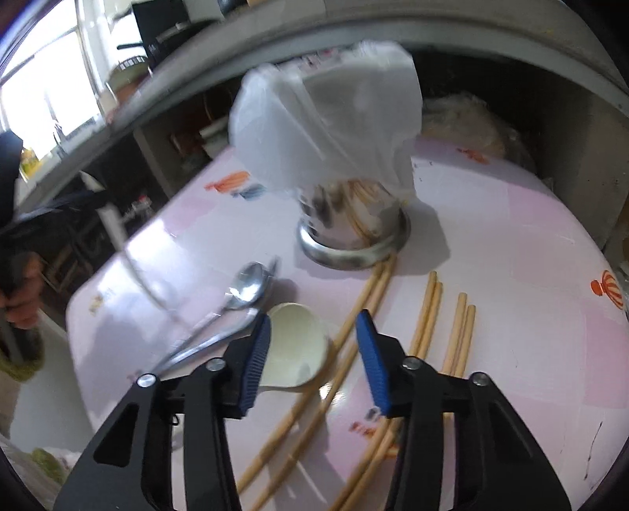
> pixel (390,358) further from lens than pixel (416,116)
(yes/no)
No.
> Estimate depth: pixel (422,351). [cm] Tell me briefly.
14.7 centimetres, roughly.
> What's the camera depth reading for pixel (512,254)? [cm] Tell me briefly.
Roughly 17.7 centimetres from the viewpoint.
> Quick sanity check: pixel (272,160) more than 40 centimetres out from the camera? (yes/no)
No.
